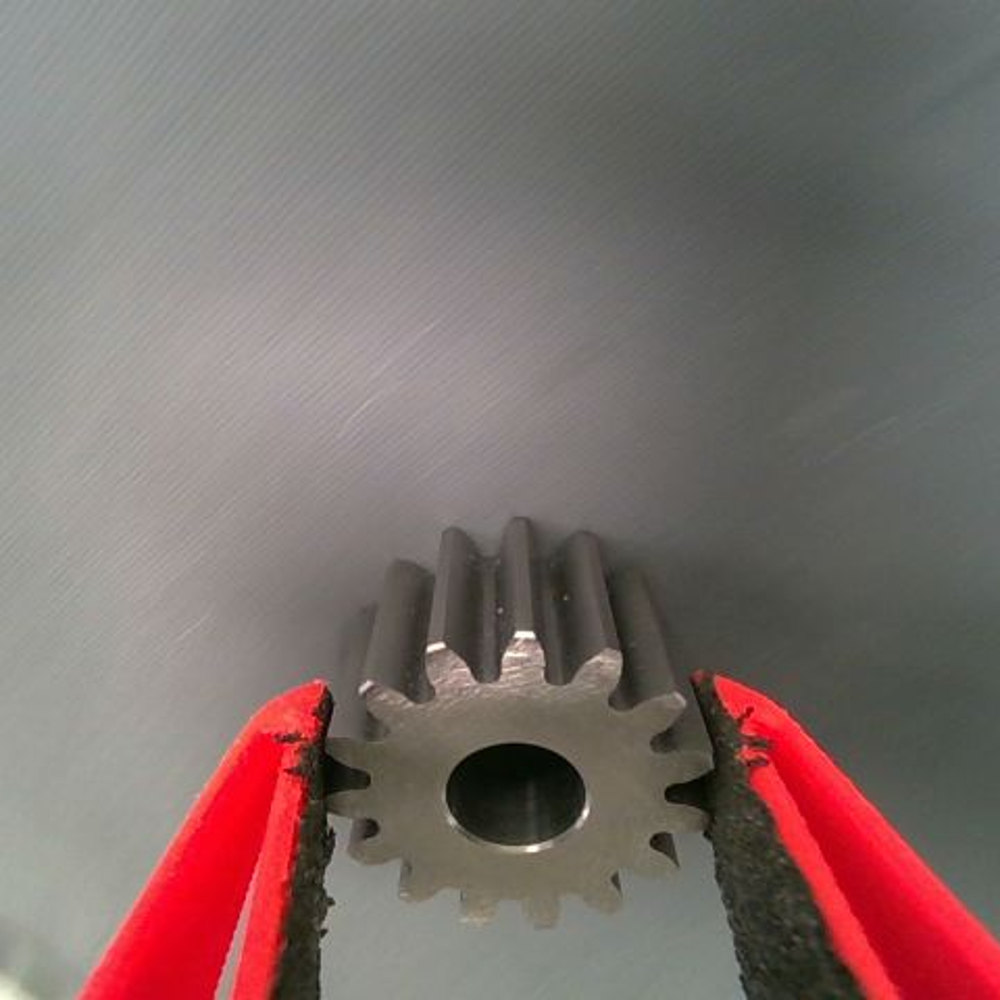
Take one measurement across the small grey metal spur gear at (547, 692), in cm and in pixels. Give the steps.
True span: about 4.6 cm
Endpoints: (469, 920), (598, 546)
Span in pixels = sqrt((598 - 469)^2 + (920 - 546)^2) = 396 px
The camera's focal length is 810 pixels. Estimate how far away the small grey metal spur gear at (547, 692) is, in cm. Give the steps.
Depth = focal length * true span / span in pixels = 810 * 4.6 / 396 = 9.4 cm
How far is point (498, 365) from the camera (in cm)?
9.5
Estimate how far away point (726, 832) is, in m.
0.080
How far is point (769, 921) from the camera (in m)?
0.071
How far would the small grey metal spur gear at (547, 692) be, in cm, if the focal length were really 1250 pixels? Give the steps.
Depth = focal length * true span / span in pixels = 1250 * 4.6 / 396 = 14.5 cm
